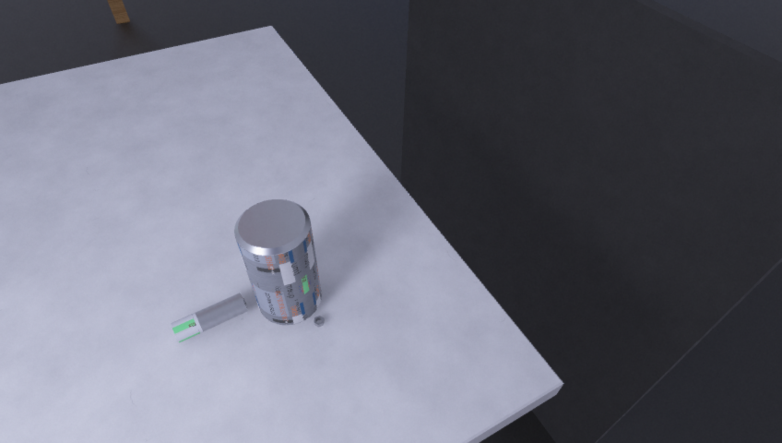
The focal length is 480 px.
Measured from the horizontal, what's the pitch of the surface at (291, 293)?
90 deg
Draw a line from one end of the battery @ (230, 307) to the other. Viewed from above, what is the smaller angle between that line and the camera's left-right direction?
32 deg
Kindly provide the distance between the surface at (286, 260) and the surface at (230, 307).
11 cm
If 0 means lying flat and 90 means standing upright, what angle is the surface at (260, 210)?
0 deg
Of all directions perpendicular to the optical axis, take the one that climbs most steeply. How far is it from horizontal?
42 deg
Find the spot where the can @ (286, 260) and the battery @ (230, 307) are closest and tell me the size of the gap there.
1 cm
